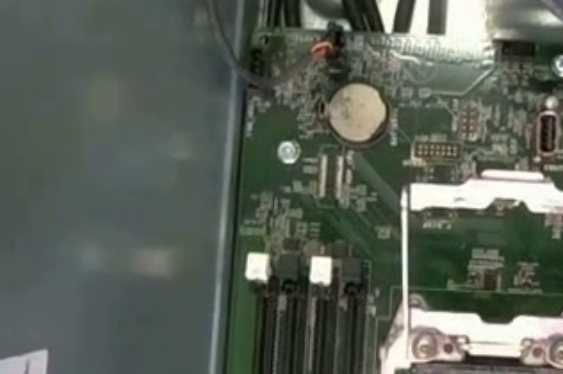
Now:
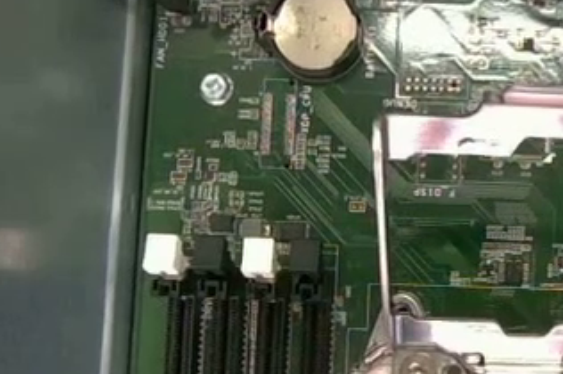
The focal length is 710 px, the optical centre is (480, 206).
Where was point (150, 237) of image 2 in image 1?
[250, 255]
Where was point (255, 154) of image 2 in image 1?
[315, 197]
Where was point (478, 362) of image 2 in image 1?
[465, 341]
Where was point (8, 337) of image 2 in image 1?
[172, 318]
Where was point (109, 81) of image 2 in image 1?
[219, 148]
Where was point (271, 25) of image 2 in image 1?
[328, 110]
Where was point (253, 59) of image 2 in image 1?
[314, 131]
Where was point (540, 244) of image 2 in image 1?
[509, 262]
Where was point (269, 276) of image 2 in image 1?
[327, 283]
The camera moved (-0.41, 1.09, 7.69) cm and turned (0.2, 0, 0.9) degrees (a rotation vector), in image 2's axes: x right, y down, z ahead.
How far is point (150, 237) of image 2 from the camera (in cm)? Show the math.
In image 1: (250, 255)
Lens distortion: small
Corrected for the turn = (250, 255) rotated by (-0.2, 0, -0.9) degrees = (251, 261)
Disparity in x = 251 − 150 = 101 px
Pixels from centre = 251 − 480 = -229 px
Depth = (focal length × move right − pixels from centre × move ahead) ÷ disparity = (710 × (-0.41) − (-229) × 7.69) ÷ 101 = (-291.1 − (-1761.01)) ÷ 101 = 1469.91 ÷ 101 = 14.6 cm
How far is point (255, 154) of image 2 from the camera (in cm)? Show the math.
In image 1: (315, 197)
Lens distortion: small
Corrected for the turn = (315, 197) rotated by (-0.2, 0, -0.9) degrees = (315, 202)
Disparity in x = 315 − 255 = 60 px
Pixels from centre = 315 − 480 = -165 px
Depth = (focal length × move right − pixels from centre × move ahead) ÷ disparity = (710 × (-0.41) − (-165) × 7.69) ÷ 60 = (-291.1 − (-1268.85)) ÷ 60 = 977.75 ÷ 60 = 16.3 cm
